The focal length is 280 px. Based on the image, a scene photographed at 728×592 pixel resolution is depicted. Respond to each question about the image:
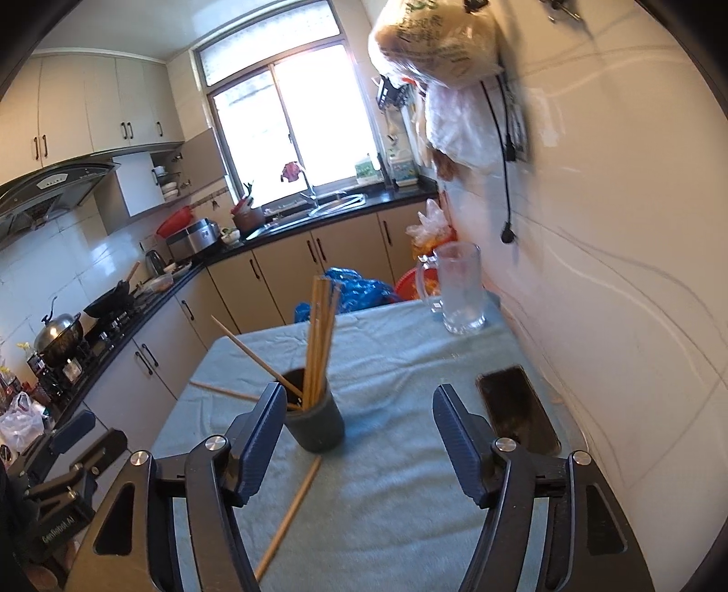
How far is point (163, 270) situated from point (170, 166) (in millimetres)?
907

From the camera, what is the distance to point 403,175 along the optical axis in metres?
1.622

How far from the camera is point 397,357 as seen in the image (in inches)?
19.10

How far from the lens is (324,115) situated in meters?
1.605

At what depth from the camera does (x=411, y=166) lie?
61.83 inches

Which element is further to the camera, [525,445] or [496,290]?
[496,290]

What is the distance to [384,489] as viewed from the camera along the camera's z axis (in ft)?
0.947

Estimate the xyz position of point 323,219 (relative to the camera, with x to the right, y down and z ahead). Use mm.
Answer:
(-185, -501, 1410)

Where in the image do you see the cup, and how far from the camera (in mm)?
[316, 424], 323 mm

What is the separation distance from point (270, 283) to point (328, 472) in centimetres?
142.4

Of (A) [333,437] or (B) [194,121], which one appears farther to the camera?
(B) [194,121]

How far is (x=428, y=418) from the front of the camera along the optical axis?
36.2cm

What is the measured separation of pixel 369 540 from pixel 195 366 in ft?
4.605

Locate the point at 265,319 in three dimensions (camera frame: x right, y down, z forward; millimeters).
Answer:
(-607, 29, 1742)

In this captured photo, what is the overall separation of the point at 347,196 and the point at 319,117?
66.3cm

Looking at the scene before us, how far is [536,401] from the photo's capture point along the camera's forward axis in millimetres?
312

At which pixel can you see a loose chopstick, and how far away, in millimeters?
(291, 515), 275 millimeters

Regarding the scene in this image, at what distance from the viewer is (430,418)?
361 millimetres

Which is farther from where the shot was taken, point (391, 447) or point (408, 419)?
point (408, 419)
